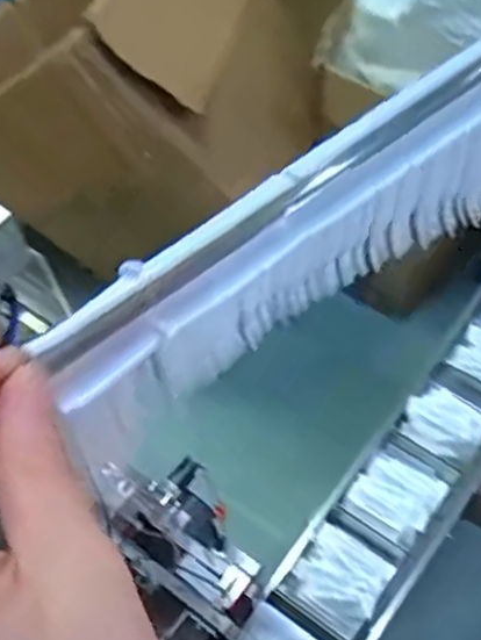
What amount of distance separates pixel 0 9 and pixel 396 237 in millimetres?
1752

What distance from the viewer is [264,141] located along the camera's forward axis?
1258mm

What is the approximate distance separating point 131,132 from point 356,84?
15.66 inches

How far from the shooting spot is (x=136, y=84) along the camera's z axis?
45.18 inches

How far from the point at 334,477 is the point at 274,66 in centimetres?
90.7

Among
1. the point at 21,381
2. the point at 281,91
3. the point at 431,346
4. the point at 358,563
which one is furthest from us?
the point at 431,346

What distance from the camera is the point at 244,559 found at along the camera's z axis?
3.977 feet

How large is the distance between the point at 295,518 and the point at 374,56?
1.01 m

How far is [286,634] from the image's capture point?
3.311ft

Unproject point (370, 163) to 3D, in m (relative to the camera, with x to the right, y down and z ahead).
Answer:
(0.040, -0.048, 0.222)

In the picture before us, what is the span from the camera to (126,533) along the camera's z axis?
1.00m

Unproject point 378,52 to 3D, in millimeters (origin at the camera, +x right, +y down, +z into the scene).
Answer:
(233, -448, 1219)

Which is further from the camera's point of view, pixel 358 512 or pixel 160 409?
pixel 160 409

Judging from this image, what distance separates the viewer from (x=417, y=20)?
1.04 m

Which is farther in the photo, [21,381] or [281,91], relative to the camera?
[281,91]

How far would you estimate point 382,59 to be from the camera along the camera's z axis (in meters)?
1.22

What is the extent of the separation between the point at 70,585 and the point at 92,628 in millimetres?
11

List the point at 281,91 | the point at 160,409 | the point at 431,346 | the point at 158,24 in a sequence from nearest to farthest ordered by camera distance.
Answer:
the point at 158,24 → the point at 281,91 → the point at 431,346 → the point at 160,409

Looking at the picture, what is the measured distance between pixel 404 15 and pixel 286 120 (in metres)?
0.28

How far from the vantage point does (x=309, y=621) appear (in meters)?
1.00

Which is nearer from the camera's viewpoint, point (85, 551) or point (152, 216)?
point (85, 551)

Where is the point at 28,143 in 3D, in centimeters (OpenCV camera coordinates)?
(-43.8, -36.3, 151.7)

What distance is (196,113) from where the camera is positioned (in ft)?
3.87
